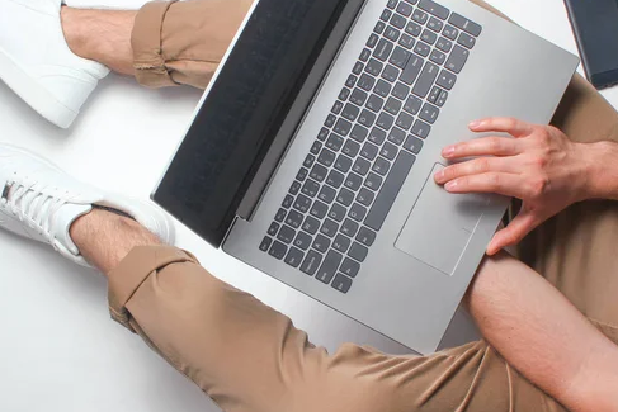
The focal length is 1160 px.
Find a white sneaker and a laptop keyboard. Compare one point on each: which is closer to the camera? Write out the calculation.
White sneaker: pixel (36, 197), depth: about 148.4 cm
Laptop keyboard: pixel (369, 140), depth: about 131.4 cm
Comparison: 131.4 < 148.4
Closer: laptop keyboard
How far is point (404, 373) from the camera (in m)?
1.260
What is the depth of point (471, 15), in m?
1.339
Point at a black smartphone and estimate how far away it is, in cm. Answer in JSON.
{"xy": [602, 32], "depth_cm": 152.2}
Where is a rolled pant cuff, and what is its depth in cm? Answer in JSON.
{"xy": [151, 45], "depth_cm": 145.6}
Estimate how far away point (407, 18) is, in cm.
133.7
